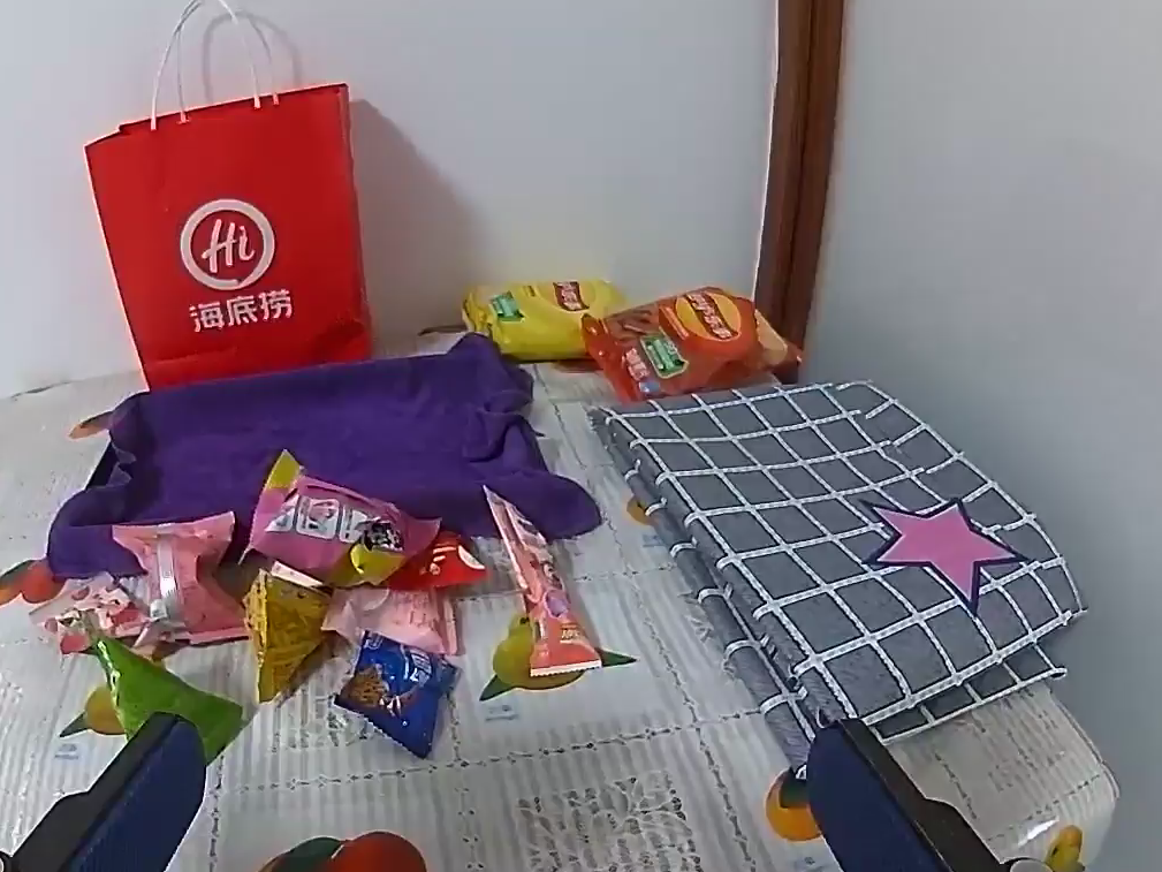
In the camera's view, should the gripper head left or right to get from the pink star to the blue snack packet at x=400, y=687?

left

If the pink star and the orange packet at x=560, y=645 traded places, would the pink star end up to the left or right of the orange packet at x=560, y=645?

left

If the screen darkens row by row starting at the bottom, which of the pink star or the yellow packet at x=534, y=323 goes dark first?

the pink star

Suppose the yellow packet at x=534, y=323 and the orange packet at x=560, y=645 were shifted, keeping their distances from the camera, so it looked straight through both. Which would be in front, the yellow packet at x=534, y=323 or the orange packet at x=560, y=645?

the orange packet

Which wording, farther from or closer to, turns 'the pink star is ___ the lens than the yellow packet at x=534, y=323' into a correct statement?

closer to

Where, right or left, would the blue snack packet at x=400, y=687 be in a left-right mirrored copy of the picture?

right

